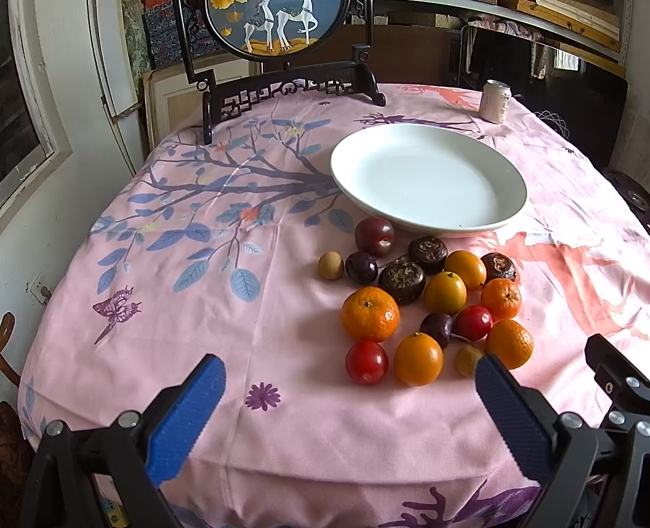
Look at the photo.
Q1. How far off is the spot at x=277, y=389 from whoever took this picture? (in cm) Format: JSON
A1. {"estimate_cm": 21.2}

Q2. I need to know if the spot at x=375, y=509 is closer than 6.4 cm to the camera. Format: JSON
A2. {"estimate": false}

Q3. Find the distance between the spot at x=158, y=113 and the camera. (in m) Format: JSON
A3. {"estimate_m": 1.236}

